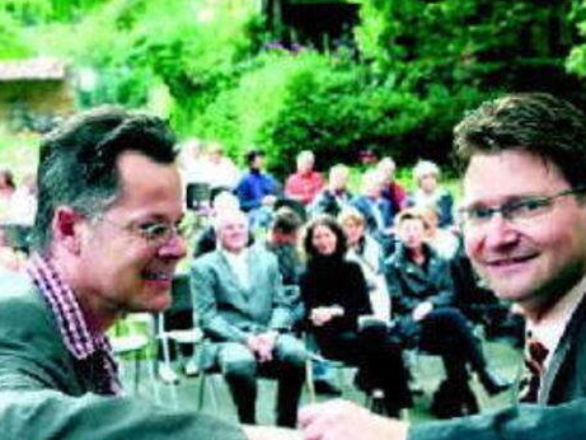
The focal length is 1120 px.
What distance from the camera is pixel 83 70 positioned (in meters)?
64.0

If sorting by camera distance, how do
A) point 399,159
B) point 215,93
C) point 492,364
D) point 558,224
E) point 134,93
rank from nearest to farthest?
1. point 558,224
2. point 492,364
3. point 399,159
4. point 215,93
5. point 134,93

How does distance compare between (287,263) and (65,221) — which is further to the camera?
(287,263)

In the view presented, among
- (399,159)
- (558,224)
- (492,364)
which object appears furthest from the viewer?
(399,159)

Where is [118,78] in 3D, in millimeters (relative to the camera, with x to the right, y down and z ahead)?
(-8522, -6938, 55128)

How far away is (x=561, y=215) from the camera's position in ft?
5.71

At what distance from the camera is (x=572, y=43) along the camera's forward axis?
80.3 ft

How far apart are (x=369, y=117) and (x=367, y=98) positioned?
613 mm

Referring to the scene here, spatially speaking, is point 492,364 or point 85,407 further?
point 492,364

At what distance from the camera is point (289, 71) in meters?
22.4

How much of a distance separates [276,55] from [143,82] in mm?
27380

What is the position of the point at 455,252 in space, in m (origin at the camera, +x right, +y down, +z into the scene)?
(1.34, 0.27, 9.21)

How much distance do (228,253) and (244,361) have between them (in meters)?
0.91

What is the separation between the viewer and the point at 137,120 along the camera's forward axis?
1.80m

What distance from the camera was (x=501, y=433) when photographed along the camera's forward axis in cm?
130

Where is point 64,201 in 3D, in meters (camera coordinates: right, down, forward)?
(-0.37, -0.03, 1.82)

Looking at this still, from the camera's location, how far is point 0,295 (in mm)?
1615

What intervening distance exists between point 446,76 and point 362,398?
16.5 meters

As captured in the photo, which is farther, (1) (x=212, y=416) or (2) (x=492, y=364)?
(2) (x=492, y=364)

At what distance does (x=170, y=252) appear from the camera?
1823mm

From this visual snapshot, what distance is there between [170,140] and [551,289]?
657 millimetres

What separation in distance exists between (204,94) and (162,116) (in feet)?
89.4

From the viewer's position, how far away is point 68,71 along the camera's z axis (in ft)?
213
